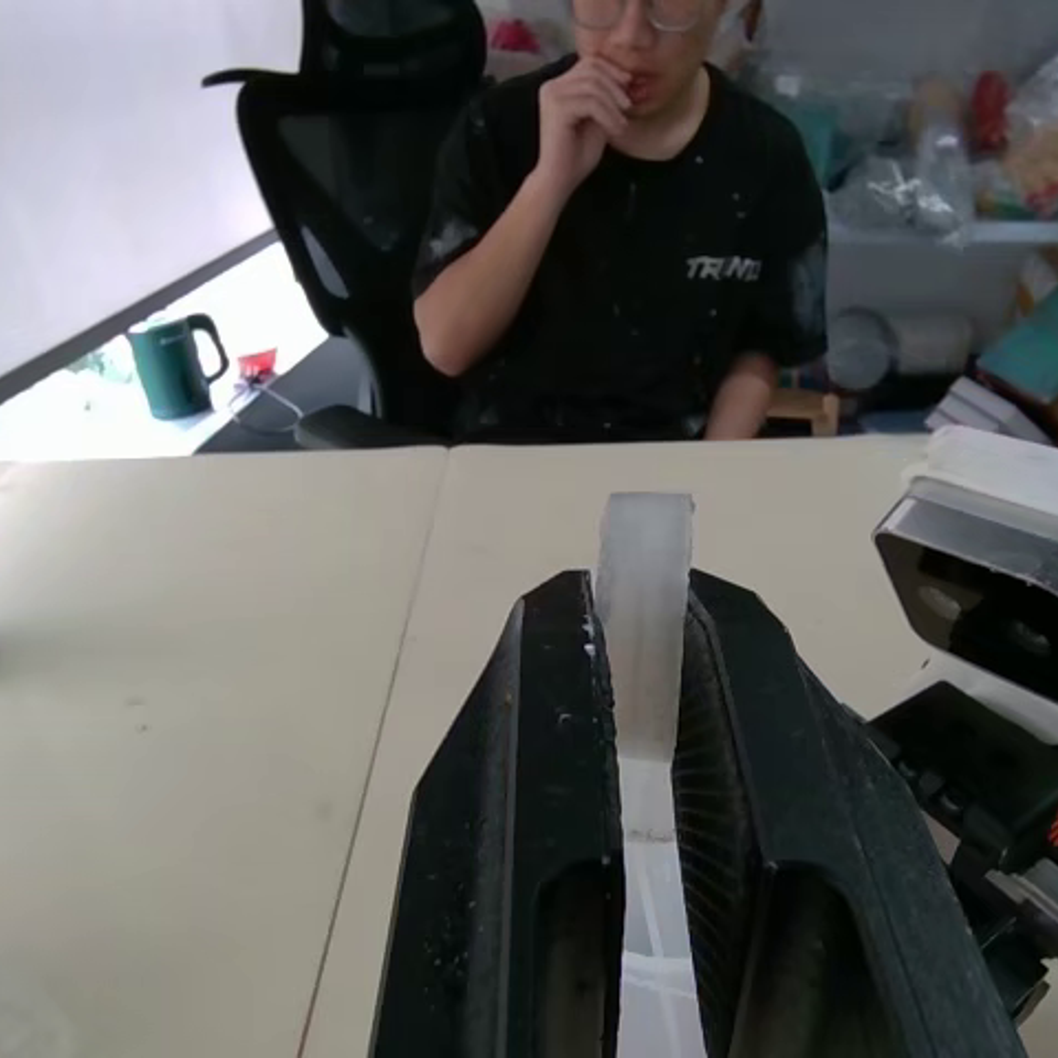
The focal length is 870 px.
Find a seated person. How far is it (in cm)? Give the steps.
Pixel: (620, 245)
Edges: (428, 221), (825, 221)
Size in the image = 825 − 428 = 397 px
True size ≈ 42.6 cm
Depth = focal length × true size ÷ size in the image = 870 × 42.6 ÷ 397 = 93.4 cm
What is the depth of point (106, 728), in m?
0.42
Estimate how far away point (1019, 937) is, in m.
0.17
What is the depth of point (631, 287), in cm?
90.7
